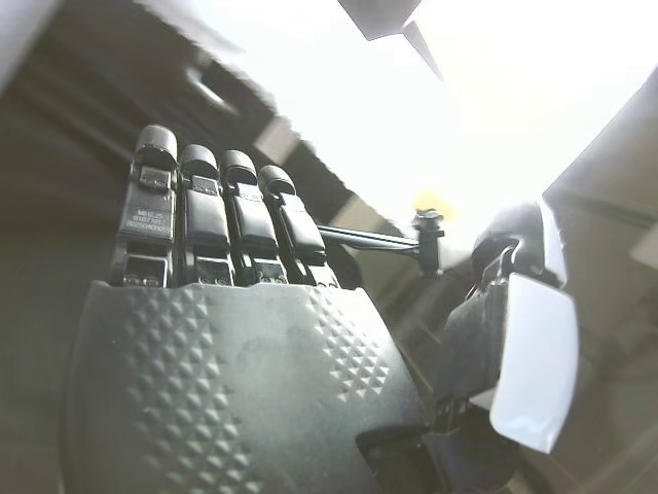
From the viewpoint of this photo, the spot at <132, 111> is sixty centimetres away.
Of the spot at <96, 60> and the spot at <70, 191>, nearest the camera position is the spot at <70, 191>.
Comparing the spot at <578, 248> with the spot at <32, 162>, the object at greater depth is the spot at <578, 248>.
